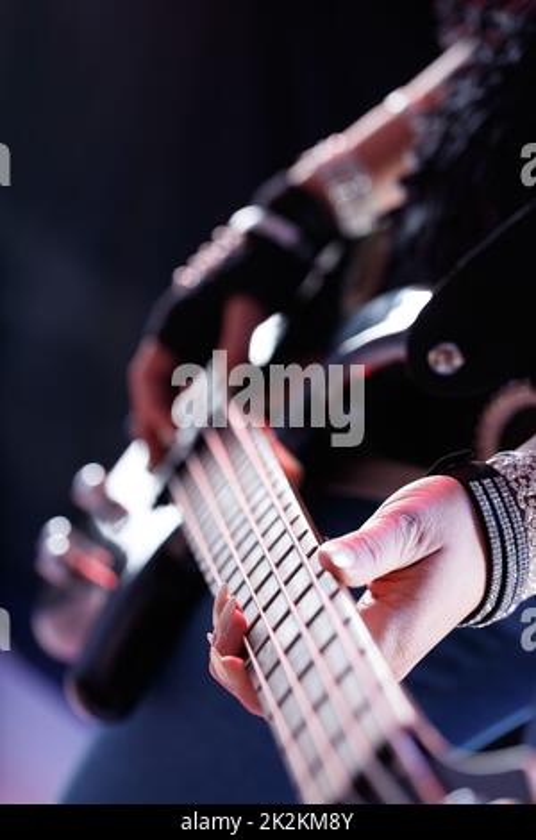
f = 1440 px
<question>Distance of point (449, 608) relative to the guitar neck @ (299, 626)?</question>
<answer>Point (449, 608) lies at a distance from the guitar neck @ (299, 626) of about 6.6 in.</answer>
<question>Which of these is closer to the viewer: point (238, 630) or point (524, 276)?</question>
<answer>In this photo, of point (238, 630) and point (524, 276), the one closer to the camera is point (238, 630).</answer>
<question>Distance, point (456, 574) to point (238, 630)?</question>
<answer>The straight-line distance between point (456, 574) and point (238, 630) is 7.1 in.</answer>
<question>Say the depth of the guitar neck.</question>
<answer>The estimated depth of the guitar neck from the camera is 41.6 in.</answer>
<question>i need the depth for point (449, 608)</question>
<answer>From the viewpoint of this photo, point (449, 608) is 46.0 in away.</answer>
